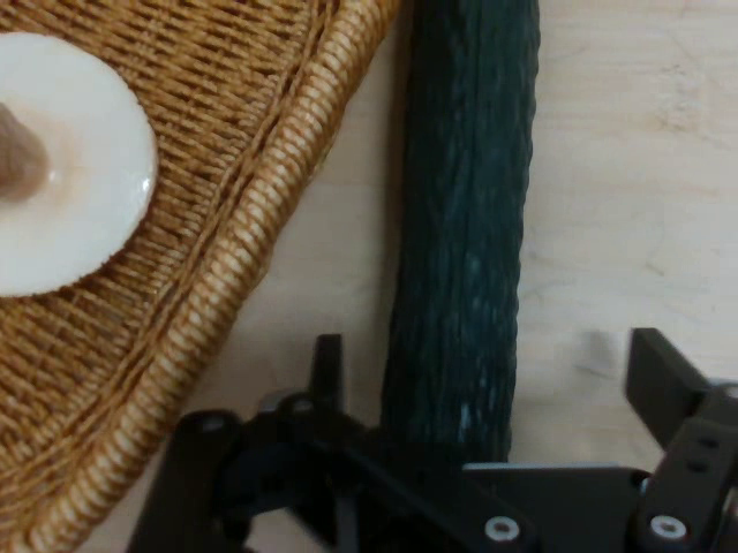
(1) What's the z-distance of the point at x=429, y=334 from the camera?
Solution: 7.2 inches
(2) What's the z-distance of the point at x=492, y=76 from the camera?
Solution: 7.7 inches
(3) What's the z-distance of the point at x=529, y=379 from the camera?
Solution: 8.3 inches
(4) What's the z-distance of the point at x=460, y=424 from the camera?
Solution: 7.1 inches
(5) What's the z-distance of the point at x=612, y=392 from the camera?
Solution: 8.1 inches
